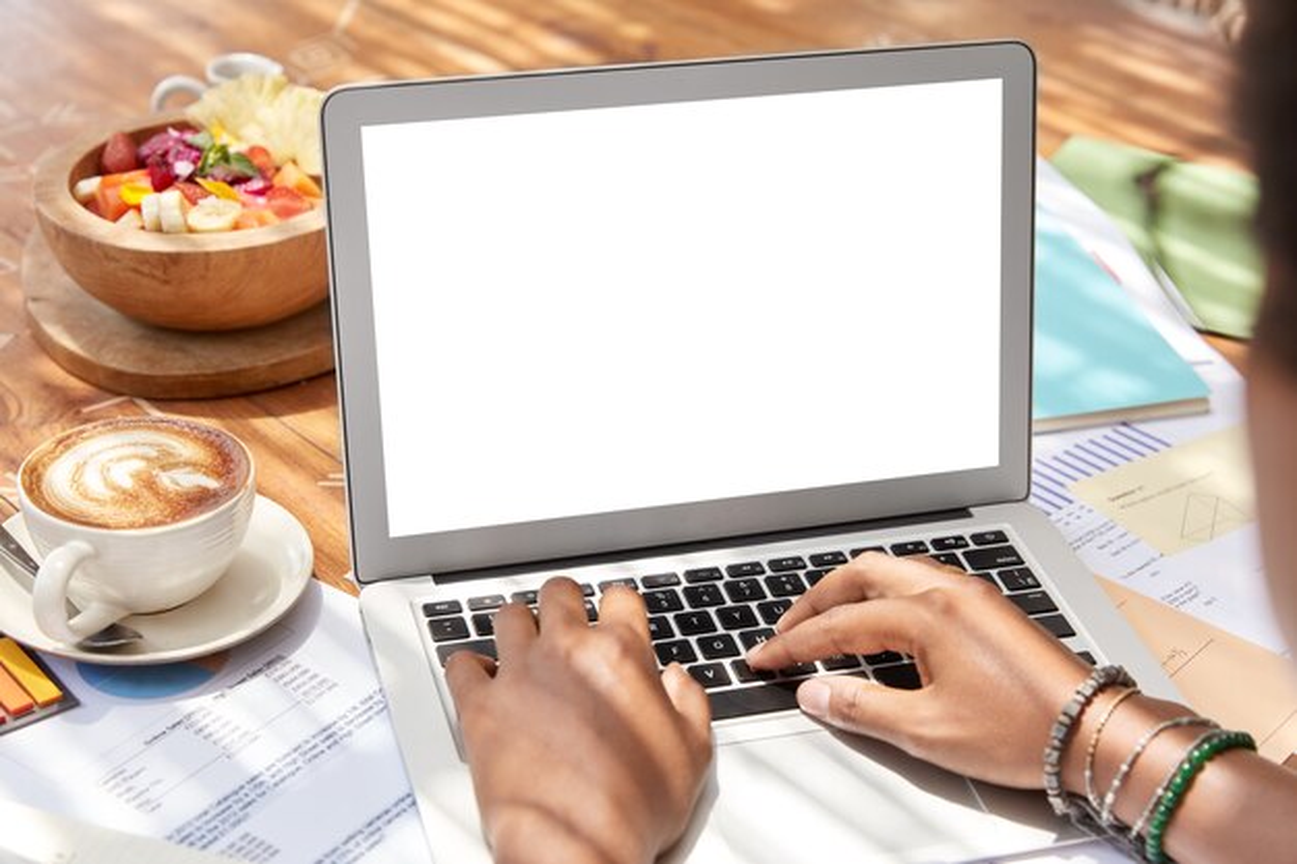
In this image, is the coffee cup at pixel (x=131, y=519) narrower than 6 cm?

nope

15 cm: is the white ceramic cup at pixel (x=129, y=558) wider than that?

nope

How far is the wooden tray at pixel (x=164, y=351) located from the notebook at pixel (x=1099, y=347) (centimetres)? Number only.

51

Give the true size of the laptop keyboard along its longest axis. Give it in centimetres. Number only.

28

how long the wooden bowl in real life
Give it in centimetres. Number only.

15

